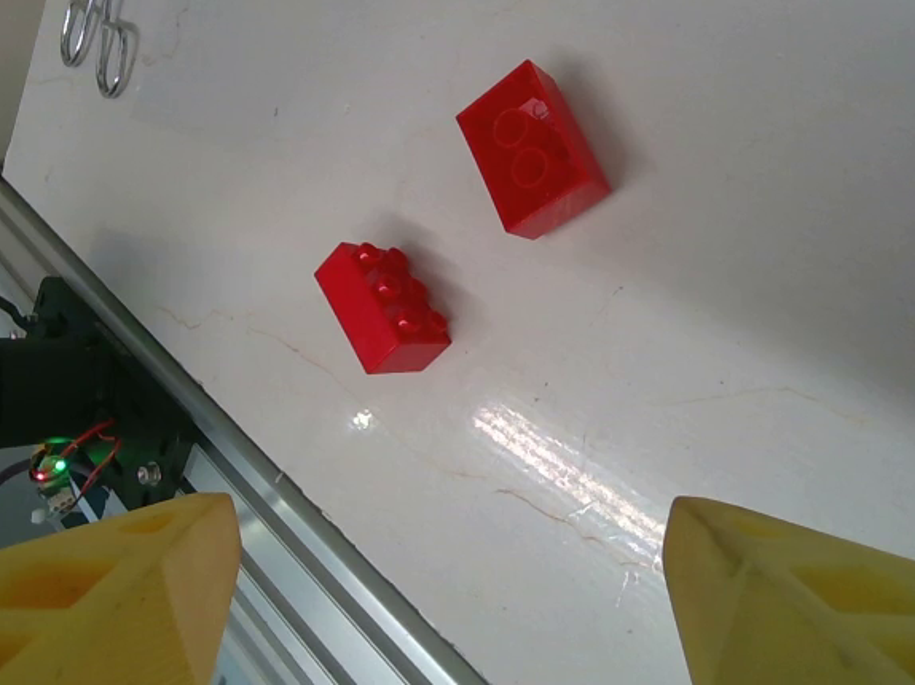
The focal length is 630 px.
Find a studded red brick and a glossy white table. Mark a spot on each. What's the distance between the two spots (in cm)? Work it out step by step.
Studded red brick: at (383, 308), depth ≈ 22.4 cm
Glossy white table: at (765, 241), depth ≈ 17.9 cm
Difference across the image ≈ 11.6 cm
Depth difference = 22.4 - 17.9 = 4.5 cm
Straight-line distance = √(difference across the image² + depth difference²) = √(11.6² + 4.5²) = 12.4 cm
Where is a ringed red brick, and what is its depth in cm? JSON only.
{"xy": [533, 147], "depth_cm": 20.1}
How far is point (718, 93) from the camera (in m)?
0.189
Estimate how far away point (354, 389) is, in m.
0.270
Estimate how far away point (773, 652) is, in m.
0.065
